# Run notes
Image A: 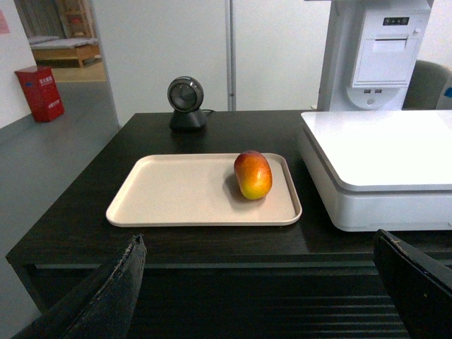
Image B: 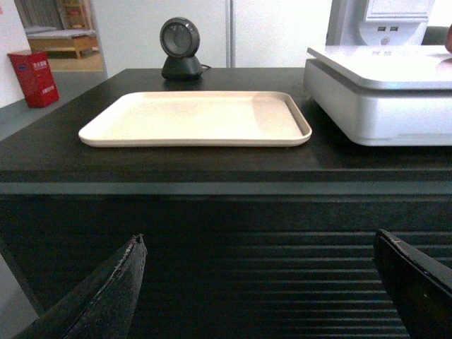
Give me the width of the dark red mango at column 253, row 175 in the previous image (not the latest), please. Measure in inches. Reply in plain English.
Approximately 2.3 inches.
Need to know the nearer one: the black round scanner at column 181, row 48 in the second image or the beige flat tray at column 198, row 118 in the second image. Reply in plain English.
The beige flat tray sits closer.
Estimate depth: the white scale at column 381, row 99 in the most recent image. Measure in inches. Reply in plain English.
Close to 11.7 inches.
